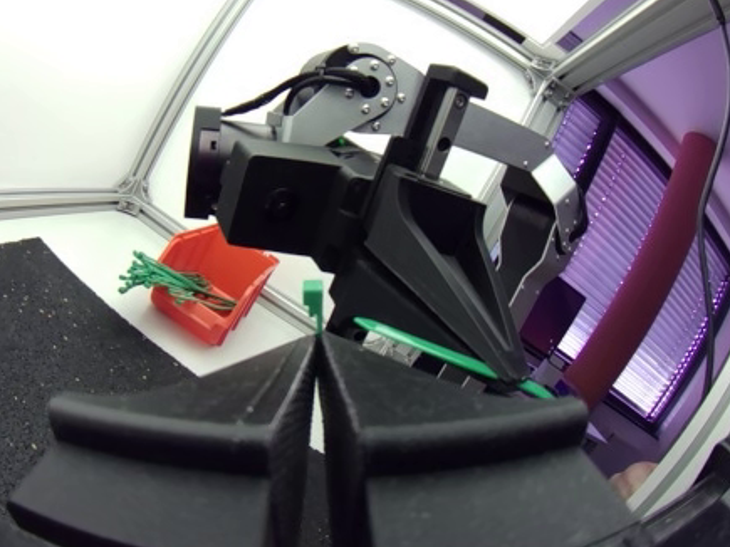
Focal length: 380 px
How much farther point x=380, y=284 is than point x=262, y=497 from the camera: 10.8 centimetres.
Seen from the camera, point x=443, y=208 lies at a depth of 15.0 centimetres.
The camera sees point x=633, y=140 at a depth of 226.6 centimetres.
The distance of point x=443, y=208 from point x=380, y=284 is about 4.0 centimetres.
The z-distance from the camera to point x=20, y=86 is 33.9 centimetres.
